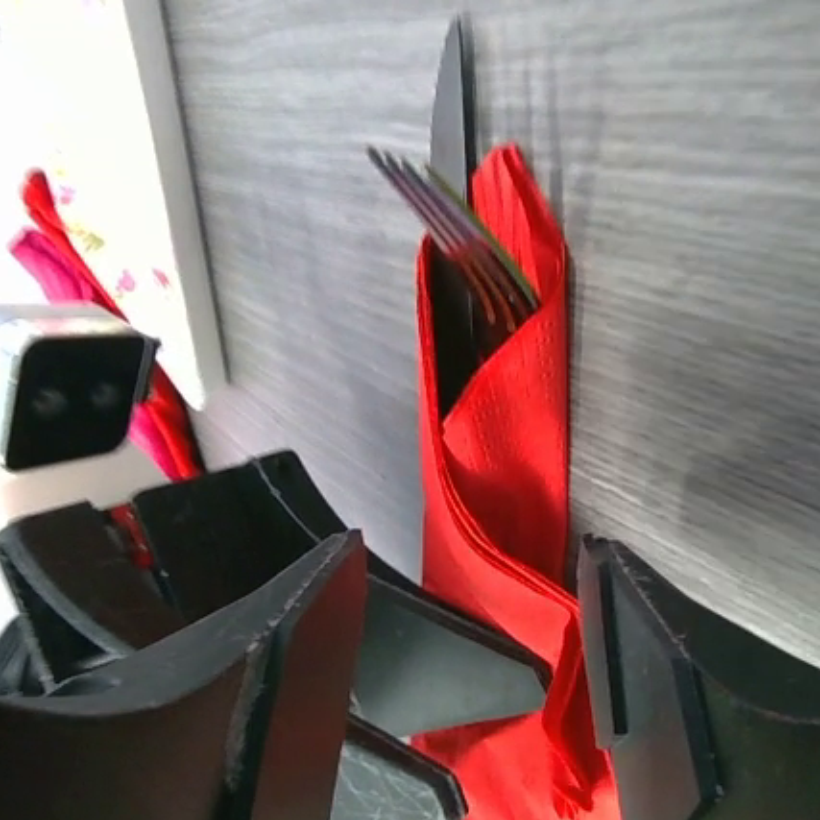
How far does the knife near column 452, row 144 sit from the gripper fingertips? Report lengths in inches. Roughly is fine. 3 in
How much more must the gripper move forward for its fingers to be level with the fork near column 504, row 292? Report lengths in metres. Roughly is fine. 0.05 m
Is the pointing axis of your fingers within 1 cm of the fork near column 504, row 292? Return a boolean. false
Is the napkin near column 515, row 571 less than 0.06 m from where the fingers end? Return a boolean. true
